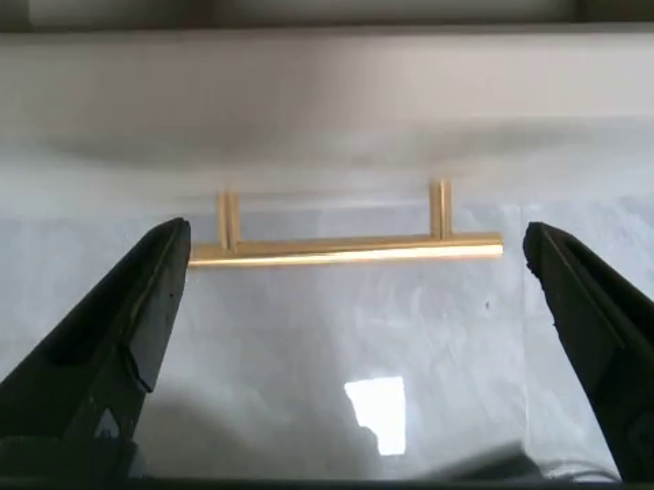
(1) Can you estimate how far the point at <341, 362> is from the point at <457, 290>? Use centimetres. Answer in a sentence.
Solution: As the crow flies, the point at <457, 290> to the point at <341, 362> is 18.5cm.
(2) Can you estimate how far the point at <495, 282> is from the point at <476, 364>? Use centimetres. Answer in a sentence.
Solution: As the crow flies, the point at <476, 364> to the point at <495, 282> is 11.6cm.
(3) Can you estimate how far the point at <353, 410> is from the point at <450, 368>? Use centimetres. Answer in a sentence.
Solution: As the crow flies, the point at <450, 368> to the point at <353, 410> is 14.4cm.
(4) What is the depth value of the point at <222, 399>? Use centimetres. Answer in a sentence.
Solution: Seen from the camera, the point at <222, 399> lies at a depth of 59.7cm.
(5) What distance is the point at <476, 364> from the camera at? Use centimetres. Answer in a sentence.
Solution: The point at <476, 364> is at a depth of 61.5cm.
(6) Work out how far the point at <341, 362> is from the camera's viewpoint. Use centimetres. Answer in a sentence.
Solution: The point at <341, 362> is at a depth of 60.2cm.
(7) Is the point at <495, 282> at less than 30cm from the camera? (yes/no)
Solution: no
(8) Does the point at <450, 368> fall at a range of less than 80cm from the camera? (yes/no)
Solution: yes
